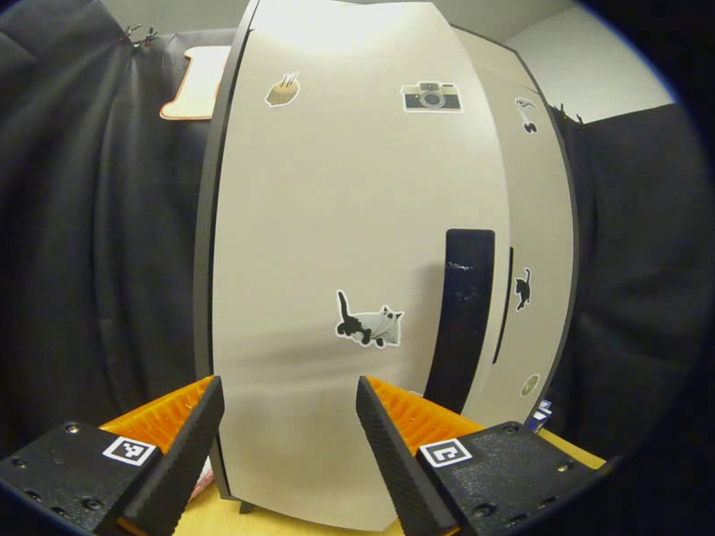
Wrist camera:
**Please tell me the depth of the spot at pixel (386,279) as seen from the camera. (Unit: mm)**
202 mm.

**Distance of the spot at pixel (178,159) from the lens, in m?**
0.505 m.

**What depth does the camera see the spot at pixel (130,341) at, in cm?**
48.7 cm.

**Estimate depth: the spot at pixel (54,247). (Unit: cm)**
30.3 cm.

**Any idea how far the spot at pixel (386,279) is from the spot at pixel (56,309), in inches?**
23.1 in.

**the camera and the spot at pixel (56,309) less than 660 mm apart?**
Yep.

